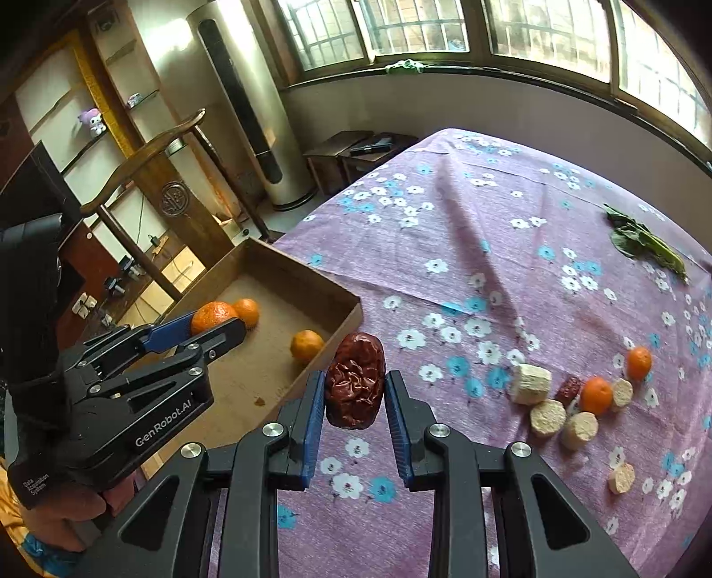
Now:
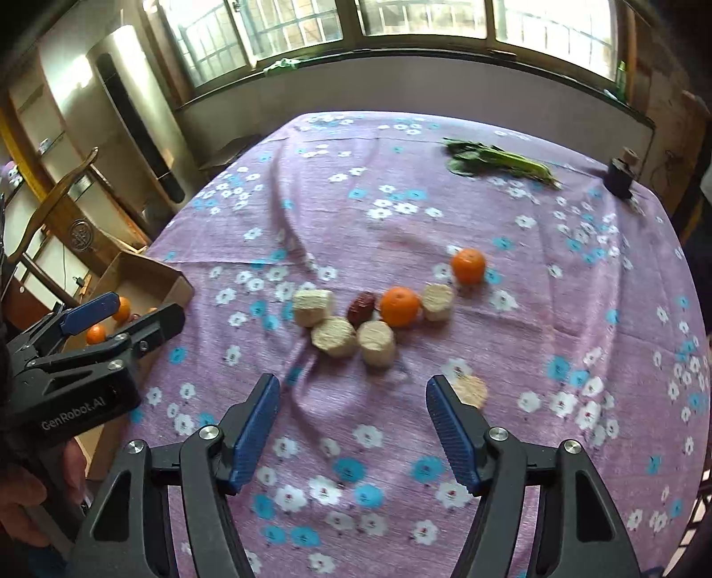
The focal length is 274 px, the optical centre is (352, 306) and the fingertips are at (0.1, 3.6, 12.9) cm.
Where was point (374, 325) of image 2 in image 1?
[586, 416]
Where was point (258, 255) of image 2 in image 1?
[449, 297]
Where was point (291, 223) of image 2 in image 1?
[497, 273]
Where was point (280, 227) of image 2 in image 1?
[476, 270]
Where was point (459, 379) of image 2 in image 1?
[618, 464]
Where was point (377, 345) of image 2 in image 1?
[587, 436]
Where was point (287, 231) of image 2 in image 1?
[489, 280]
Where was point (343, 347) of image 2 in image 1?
[556, 432]
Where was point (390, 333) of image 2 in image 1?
[597, 425]
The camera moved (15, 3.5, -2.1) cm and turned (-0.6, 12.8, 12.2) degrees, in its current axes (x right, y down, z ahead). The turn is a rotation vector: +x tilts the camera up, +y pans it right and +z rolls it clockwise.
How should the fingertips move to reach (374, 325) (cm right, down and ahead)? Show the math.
Match in image 1: (586, 416)
Lens distortion: too large to triangulate
Estimated depth ≈ 20.7 cm
Right of the camera = (x − centre x) × depth / focal length = (374 − 352) × 20.7 / 274 = 1.7 cm
Down from the camera = (y − centre y) × depth / focal length = (325 − 306) × 20.7 / 274 = 1.4 cm
From the fingertips = (right, down, depth) − fingertips = (1.7, 1.4, 20.7) − (0.1, 3.6, 12.9) = (1.6, -2.2, 7.8) cm
Would the fingertips close on that exact spot? no
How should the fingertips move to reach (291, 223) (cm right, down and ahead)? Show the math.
Match in image 1: (497, 273)
Lens distortion: too large to triangulate
Estimated depth ≈ 29.9 cm
Right of the camera ≈ -6.9 cm
Down from the camera ≈ -9.6 cm
From the fingertips = (right, down, depth) − fingertips = (-6.9, -9.6, 29.9) − (0.1, 3.6, 12.9) = (-7.0, -13.2, 17.0) cm
Would the fingertips close on that exact spot? no
